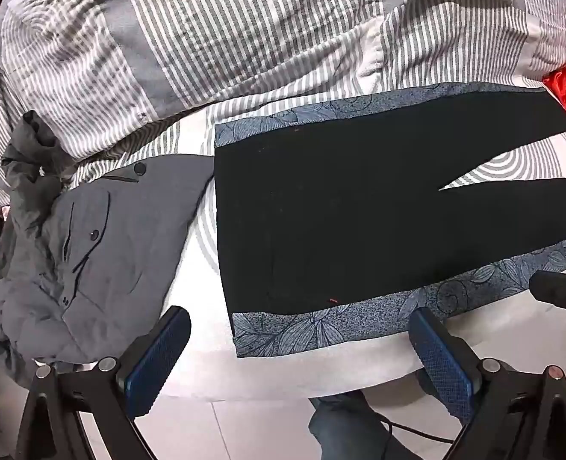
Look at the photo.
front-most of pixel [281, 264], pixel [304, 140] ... pixel [281, 264]
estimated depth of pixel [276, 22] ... 31.3 centimetres
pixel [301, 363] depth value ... 31.1 centimetres
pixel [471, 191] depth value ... 31.2 centimetres
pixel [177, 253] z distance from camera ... 37.3 centimetres
